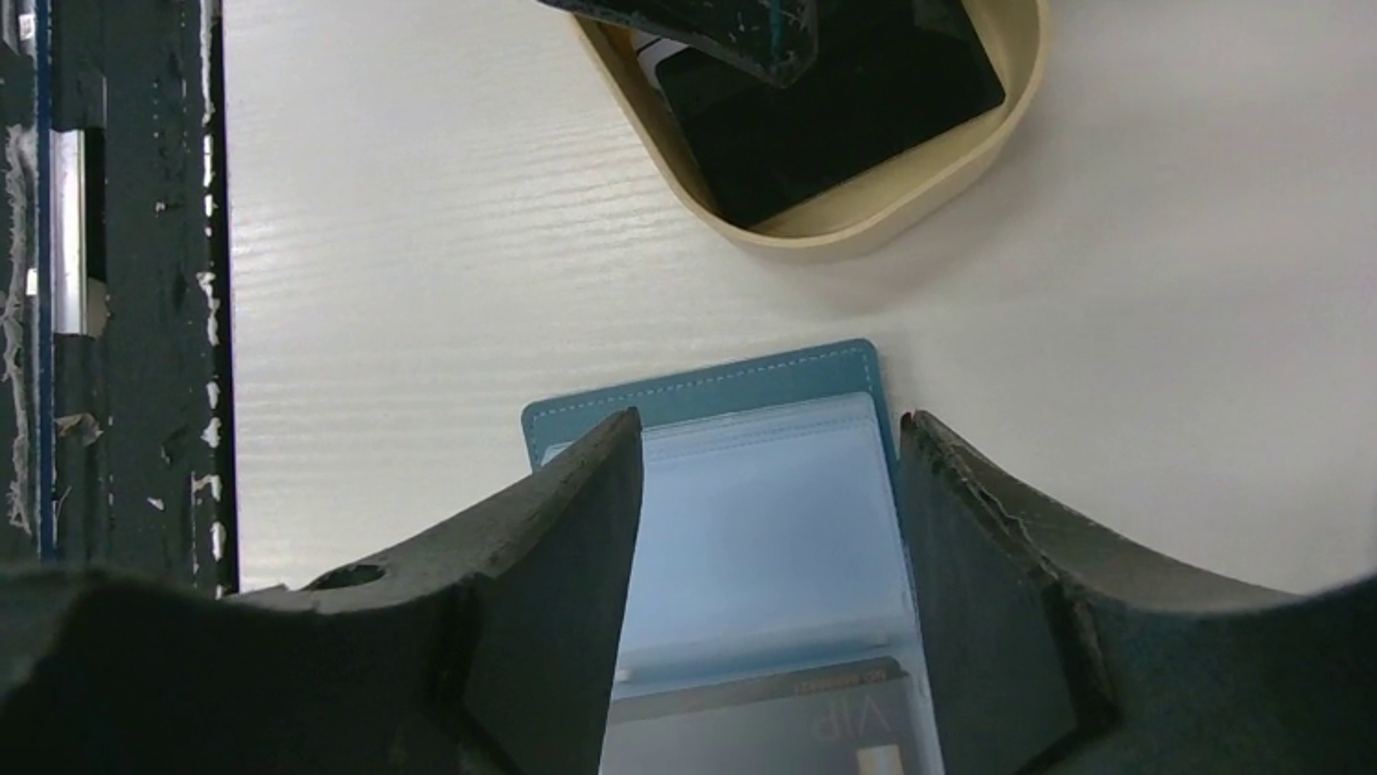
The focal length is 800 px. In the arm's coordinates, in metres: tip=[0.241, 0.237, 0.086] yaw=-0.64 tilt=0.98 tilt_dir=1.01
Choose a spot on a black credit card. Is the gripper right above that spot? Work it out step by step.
Black credit card: at (810, 720)
Where the gripper would land: (800, 420)
Error right in the picture: about 0.004 m
Error up in the picture: about -0.079 m
Picture right, in the arm's axes = (cos(yaw), sin(yaw)) = (cos(-0.64), sin(-0.64)) = (0.802, -0.597)
Picture up, in the arm's axes = (-sin(yaw), cos(yaw)) = (0.597, 0.802)
Move = error right * picture right + error up * picture up = 0.004 * (0.802, -0.597) + (-0.079) * (0.597, 0.802) = (-0.044, -0.066) m
Target = tip + move = (0.241, 0.237) + (-0.044, -0.066) = (0.197, 0.171) m
Distance to move = sqrt((-0.044)^2 + (-0.066)^2) = 0.079 m
Lined up (within 0.02 m)? 0.079 >= 0.02, so no
